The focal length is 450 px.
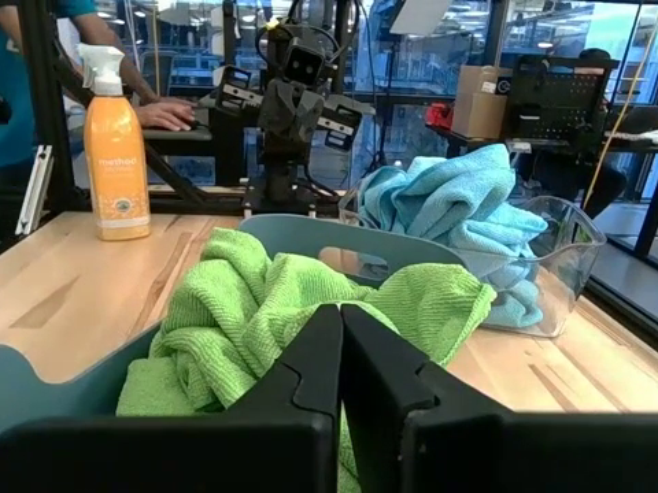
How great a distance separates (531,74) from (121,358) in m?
2.473

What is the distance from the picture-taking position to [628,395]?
1.256 ft

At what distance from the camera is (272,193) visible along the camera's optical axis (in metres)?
0.746

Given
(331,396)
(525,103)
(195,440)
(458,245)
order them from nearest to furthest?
(195,440) → (331,396) → (458,245) → (525,103)

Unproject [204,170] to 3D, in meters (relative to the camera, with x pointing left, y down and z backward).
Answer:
(0.341, -0.208, -1.199)

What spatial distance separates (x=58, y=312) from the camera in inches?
16.92

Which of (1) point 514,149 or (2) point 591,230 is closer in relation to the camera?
(2) point 591,230

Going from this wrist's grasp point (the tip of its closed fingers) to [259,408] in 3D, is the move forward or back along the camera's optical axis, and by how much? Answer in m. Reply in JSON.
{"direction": "back", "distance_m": 0.051}

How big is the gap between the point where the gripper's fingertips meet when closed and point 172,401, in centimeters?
15.0

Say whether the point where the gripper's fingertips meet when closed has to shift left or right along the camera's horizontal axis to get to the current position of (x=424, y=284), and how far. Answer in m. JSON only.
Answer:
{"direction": "right", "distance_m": 0.050}

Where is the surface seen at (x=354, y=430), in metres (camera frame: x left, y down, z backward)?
(-0.005, 0.036, -0.087)

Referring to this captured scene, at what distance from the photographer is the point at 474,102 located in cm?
238.6

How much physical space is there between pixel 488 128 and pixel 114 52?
2.221 meters

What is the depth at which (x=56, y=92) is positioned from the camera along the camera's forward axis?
0.649m

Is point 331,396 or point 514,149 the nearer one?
point 331,396

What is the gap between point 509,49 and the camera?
139.65 inches

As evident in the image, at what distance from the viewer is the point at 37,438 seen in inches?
1.29

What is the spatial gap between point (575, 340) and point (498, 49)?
3499 mm

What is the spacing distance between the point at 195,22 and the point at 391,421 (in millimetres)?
3772

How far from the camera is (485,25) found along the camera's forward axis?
3562 mm

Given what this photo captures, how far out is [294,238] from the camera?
1.214 ft

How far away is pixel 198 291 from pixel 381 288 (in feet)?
0.376

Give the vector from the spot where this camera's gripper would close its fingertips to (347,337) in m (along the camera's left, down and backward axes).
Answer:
(0.000, -0.001, 0.023)

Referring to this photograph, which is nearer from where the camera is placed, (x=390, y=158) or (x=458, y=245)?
(x=458, y=245)

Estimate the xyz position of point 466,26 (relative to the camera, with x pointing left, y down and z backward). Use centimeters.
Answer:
(-109.2, -175.2, -358.6)

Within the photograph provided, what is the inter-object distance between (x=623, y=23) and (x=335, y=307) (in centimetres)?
424.4

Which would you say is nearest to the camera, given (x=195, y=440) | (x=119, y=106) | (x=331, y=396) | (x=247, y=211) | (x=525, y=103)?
(x=195, y=440)
